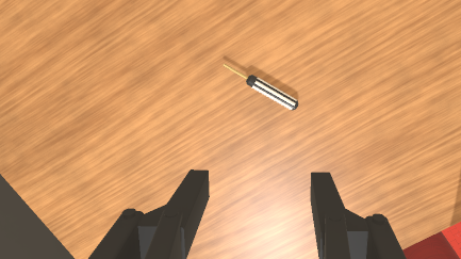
Check whether the end effector's approach axis comes within 1 centimetre of the screwdriver at pixel column 267, row 90. Write 1 for yes and 0 for no.
0
How deep is the screwdriver at pixel column 267, row 90 relative to the fingertips, in the gripper's pointing direction?
27.3 centimetres.
